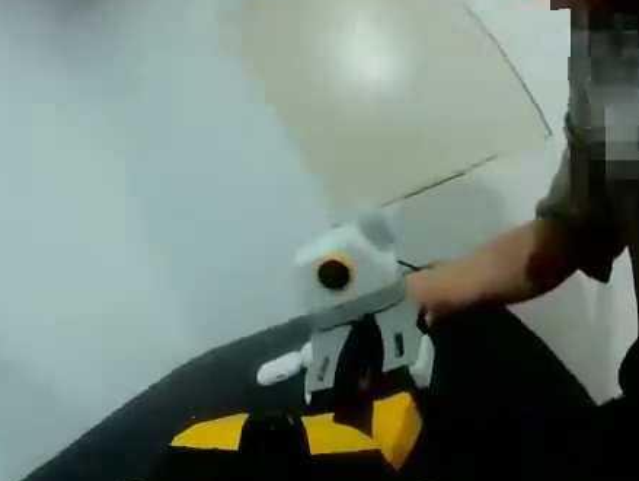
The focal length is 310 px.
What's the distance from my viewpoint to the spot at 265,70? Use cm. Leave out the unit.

68.6

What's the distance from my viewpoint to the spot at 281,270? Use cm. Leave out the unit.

72.0

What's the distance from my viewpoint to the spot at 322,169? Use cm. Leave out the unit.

68.5

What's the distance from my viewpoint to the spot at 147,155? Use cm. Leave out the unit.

75.7

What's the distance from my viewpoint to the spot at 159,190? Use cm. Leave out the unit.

75.9

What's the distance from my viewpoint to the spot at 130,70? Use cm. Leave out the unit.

74.7

